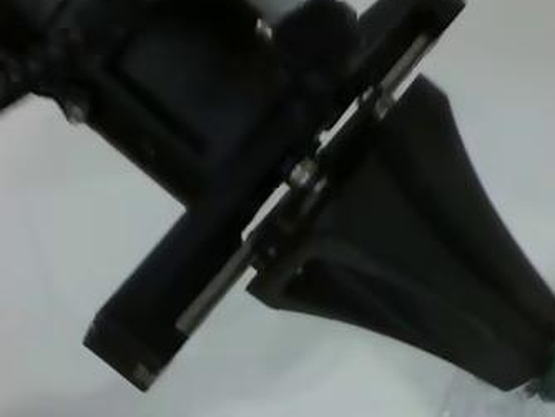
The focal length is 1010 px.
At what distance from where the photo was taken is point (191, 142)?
0.223m

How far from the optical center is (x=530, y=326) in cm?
24.0

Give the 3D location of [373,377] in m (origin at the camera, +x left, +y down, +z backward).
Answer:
(-0.043, 0.076, -0.446)

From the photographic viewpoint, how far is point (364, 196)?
9.23 inches

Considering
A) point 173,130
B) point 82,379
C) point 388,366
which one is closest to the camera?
point 173,130

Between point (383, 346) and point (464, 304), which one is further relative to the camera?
point (383, 346)

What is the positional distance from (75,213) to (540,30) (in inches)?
11.70

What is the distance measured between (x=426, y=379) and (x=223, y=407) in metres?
0.106

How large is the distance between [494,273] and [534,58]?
0.290 metres

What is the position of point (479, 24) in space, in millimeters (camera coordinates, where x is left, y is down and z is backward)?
(-105, -96, -537)

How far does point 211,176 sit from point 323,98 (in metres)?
0.030

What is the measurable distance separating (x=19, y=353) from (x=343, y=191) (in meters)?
0.401

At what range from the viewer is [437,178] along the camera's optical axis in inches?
9.28

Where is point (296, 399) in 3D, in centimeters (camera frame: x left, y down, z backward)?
(-0.9, 8.8, -46.2)

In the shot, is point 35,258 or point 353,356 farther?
point 35,258

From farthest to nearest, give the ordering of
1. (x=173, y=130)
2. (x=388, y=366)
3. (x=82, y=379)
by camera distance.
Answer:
(x=82, y=379) > (x=388, y=366) > (x=173, y=130)

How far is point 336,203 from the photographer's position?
9.18 inches

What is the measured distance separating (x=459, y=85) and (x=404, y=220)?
11.77 inches

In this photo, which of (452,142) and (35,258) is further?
(35,258)

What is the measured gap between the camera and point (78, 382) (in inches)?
21.52

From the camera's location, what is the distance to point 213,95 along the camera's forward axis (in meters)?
0.220

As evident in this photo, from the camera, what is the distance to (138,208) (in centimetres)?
60.1

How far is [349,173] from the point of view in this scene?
0.769ft
